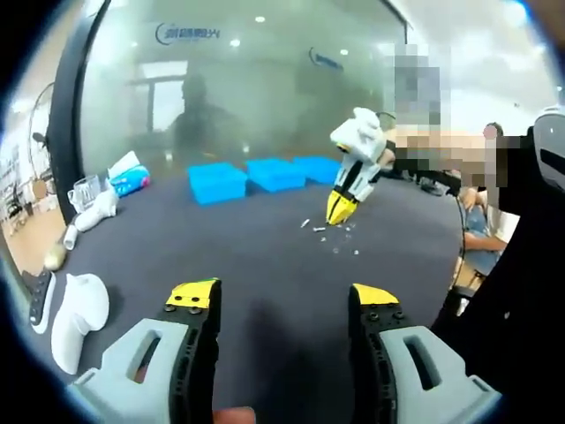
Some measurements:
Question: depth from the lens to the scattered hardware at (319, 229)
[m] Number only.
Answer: 0.319

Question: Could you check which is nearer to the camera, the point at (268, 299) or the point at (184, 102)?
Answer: point at (268, 299)

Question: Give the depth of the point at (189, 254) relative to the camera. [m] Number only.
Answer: 0.230

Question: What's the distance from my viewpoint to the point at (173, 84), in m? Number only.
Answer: 0.426

